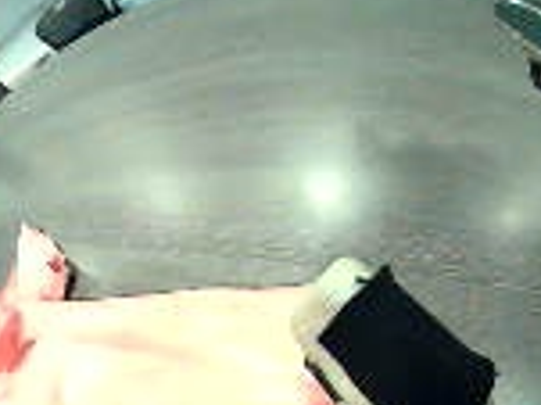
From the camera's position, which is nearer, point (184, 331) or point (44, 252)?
point (184, 331)

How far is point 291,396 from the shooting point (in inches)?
5.89

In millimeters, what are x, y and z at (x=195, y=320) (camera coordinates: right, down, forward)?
(-50, 79, 165)

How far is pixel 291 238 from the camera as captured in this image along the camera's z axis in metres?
0.208

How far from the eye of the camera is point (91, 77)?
461 mm

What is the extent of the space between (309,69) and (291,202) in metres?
0.161

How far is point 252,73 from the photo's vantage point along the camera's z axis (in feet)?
1.018

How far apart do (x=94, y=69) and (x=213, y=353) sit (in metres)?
0.586

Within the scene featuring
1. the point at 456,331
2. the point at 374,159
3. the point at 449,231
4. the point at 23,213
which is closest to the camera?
the point at 456,331

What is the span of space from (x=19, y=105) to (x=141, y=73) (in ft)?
1.973

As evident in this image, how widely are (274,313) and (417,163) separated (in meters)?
0.165

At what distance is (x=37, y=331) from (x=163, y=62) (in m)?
0.406

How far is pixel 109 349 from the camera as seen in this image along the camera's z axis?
0.616ft

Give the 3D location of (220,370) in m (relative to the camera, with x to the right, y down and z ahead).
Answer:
(-0.034, 0.120, 0.166)

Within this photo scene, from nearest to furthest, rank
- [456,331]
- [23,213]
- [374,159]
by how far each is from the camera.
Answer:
[456,331] < [374,159] < [23,213]

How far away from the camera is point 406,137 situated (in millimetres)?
226

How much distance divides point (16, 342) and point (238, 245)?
0.289 m

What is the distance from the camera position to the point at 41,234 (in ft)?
0.940

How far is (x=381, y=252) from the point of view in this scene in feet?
0.616

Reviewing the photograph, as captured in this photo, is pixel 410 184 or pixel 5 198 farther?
pixel 5 198

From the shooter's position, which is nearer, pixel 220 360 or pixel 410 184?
pixel 220 360

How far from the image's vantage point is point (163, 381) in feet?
0.553

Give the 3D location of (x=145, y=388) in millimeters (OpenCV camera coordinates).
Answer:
(-100, 147, 167)
